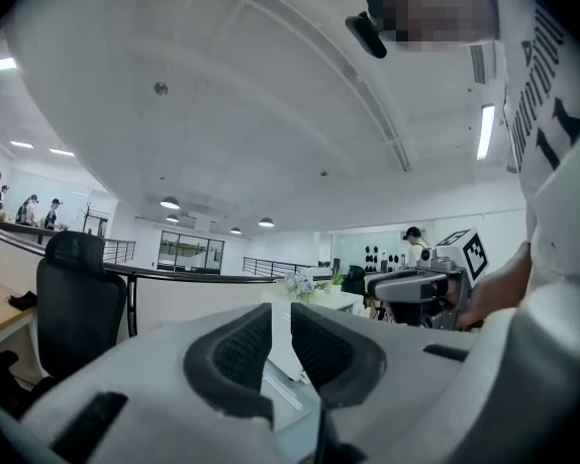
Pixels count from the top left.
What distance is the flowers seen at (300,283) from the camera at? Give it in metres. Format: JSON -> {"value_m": 0.6}
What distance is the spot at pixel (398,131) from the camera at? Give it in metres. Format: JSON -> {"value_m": 2.1}
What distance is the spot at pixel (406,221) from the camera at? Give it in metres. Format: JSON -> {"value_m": 3.0}
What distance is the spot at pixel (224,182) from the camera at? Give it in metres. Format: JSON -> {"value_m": 4.2}
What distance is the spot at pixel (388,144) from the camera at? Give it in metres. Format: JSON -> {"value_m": 2.5}
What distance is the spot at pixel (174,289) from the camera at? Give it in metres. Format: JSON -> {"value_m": 0.7}
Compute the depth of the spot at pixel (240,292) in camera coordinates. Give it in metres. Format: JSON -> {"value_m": 0.9}
